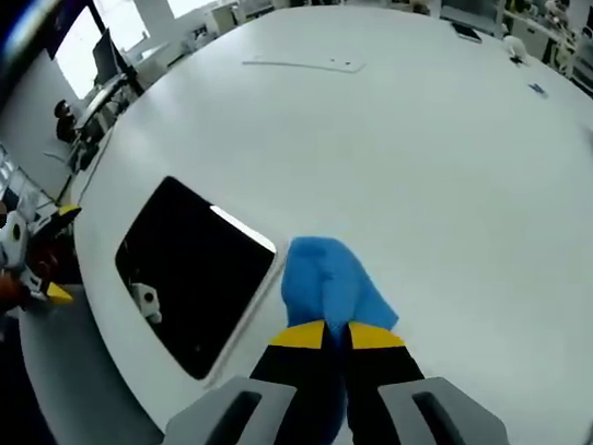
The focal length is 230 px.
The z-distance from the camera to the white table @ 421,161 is 0.216 m.
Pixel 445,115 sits 0.238 m from the camera.
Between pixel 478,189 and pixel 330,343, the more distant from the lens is pixel 478,189.
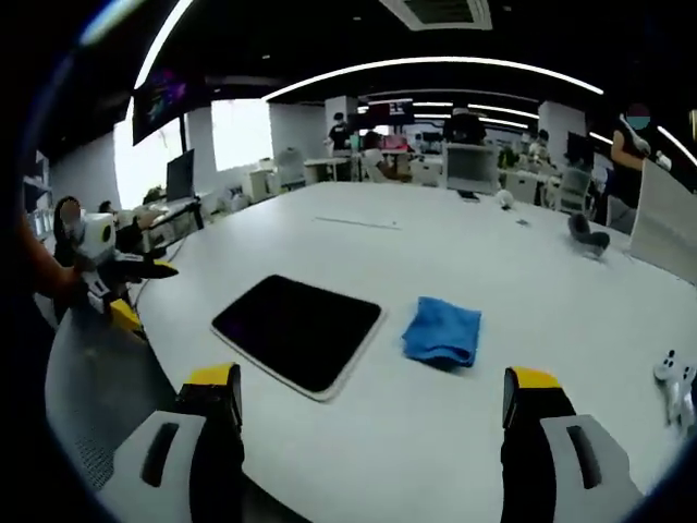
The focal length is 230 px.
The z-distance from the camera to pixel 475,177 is 1.598 m.
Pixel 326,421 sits 0.182 m from the camera.
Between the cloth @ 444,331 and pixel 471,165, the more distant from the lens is pixel 471,165.
